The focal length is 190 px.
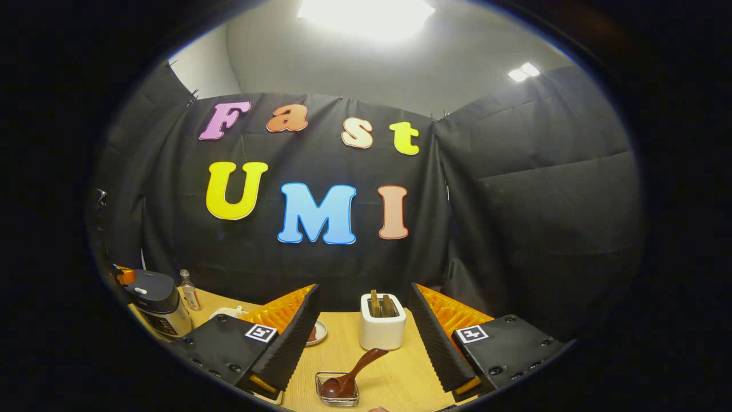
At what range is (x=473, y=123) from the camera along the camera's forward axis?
0.985m

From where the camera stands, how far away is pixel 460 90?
4.237 feet

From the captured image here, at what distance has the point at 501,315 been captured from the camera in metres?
0.569

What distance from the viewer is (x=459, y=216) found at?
39.04 inches

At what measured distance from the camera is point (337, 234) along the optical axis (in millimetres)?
858

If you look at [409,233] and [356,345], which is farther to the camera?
[409,233]

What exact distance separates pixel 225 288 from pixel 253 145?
869 millimetres

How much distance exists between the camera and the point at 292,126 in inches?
36.05

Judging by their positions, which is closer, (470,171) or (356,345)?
(356,345)

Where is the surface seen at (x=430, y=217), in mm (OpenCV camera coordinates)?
(374, 54, 1045)

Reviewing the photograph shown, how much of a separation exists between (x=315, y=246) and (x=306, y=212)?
18.6 centimetres

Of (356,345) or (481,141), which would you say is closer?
(356,345)

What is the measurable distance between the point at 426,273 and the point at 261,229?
91.3 centimetres

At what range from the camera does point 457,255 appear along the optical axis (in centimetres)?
95.3

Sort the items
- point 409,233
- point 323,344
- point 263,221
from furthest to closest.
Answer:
point 409,233 → point 263,221 → point 323,344

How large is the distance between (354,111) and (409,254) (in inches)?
43.32

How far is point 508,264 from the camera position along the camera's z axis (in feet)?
2.091

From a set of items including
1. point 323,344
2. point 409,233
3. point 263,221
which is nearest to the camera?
point 323,344

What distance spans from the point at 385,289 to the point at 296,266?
473 mm

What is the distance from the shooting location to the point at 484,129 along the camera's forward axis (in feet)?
2.900

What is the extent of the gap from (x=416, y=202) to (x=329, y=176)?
52.6cm

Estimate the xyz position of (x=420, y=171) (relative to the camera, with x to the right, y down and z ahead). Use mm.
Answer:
(338, -274, 1122)

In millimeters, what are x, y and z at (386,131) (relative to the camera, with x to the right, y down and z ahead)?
(128, -593, 1122)
